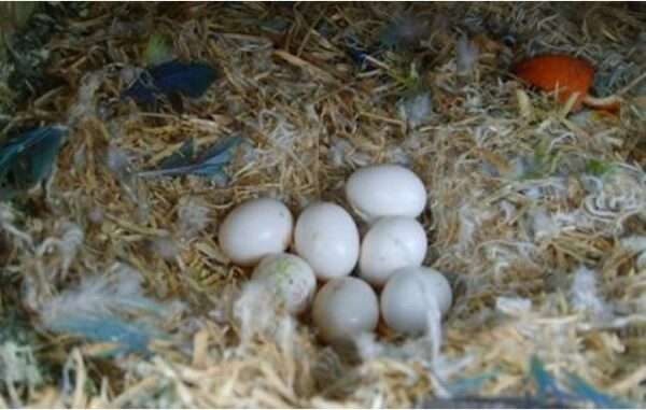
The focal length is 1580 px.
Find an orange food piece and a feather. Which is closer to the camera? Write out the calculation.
Orange food piece: pixel (558, 75), depth ≈ 61.1 cm
Feather: pixel (106, 311), depth ≈ 50.3 cm
Compare the depths: 50.3 < 61.1
Closer to the camera: feather
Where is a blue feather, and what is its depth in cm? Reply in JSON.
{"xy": [107, 330], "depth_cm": 48.9}
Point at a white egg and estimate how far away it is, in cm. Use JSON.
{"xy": [385, 192], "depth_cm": 56.3}
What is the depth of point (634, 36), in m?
0.644
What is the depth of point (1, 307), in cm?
51.1
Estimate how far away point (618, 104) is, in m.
0.614
